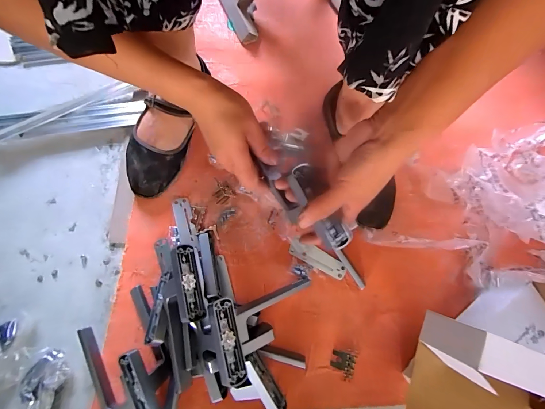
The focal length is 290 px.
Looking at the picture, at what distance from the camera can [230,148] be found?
0.314m

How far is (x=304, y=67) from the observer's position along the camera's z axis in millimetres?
570

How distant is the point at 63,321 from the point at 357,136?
1.613 feet

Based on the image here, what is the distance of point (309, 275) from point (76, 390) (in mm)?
375

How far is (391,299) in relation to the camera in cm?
45.2

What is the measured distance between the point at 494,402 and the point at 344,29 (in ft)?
1.674

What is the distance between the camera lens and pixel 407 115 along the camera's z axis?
0.260 meters

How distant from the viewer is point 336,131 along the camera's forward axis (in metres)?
0.462

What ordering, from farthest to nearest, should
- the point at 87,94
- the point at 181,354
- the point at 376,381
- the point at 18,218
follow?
the point at 87,94
the point at 18,218
the point at 376,381
the point at 181,354

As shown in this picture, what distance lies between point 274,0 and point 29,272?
2.255 feet

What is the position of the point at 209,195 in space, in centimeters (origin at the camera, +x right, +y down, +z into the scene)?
(-10.7, -1.5, 49.1)

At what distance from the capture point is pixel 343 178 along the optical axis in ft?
0.927

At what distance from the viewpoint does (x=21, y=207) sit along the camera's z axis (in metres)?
0.486

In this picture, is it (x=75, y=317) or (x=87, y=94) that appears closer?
(x=75, y=317)

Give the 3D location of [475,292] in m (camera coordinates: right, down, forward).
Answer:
(0.305, 0.132, 0.434)

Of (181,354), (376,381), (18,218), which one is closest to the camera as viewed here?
(181,354)

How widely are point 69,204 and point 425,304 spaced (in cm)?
60.6

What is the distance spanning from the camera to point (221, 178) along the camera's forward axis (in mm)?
497

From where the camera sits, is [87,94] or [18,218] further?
[87,94]

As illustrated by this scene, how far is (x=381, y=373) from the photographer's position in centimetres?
42.8

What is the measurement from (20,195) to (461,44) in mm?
651

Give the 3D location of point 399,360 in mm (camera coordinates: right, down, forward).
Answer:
(190, 234, 434)
